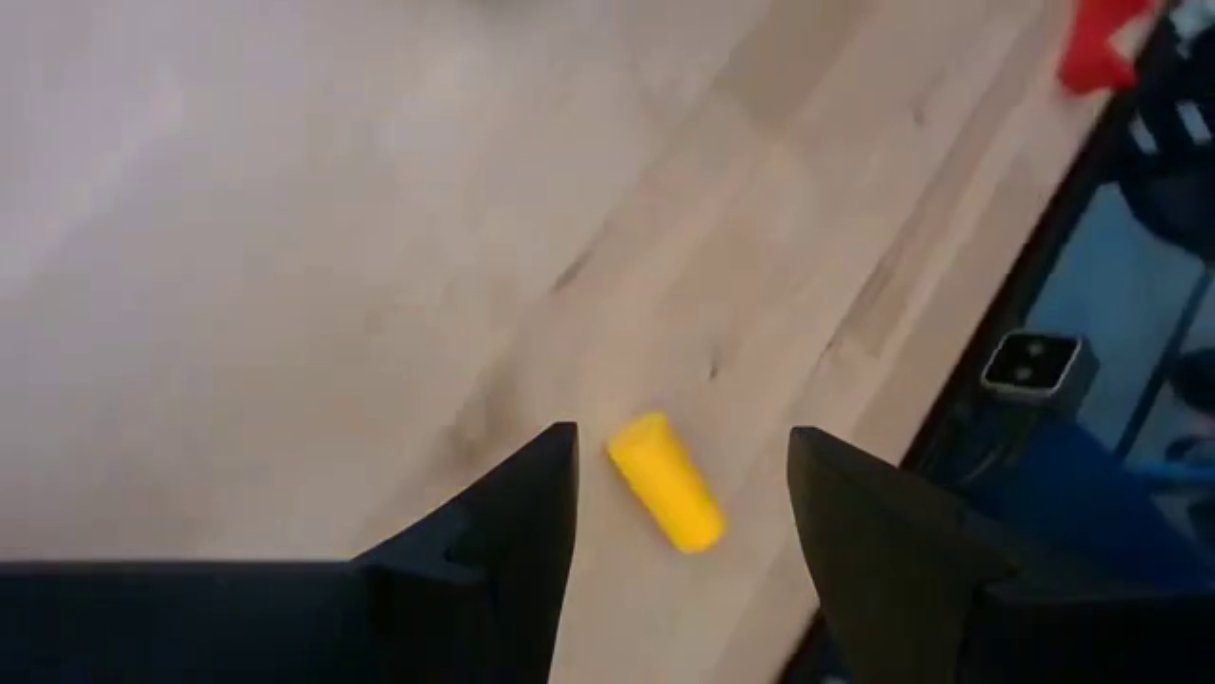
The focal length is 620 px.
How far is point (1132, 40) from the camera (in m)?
0.428
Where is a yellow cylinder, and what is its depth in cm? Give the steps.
Location: (665, 481)
Endpoints: (627, 422), (707, 549)
Apparent span = √((707 - 627)² + (549 - 422)²) = 150 px
Physical span ≈ 6.9 cm
Depth = focal length × physical span / apparent span = 620 × 6.9 / 150 = 28.5 cm
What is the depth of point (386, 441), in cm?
25.0
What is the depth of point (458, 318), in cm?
25.9
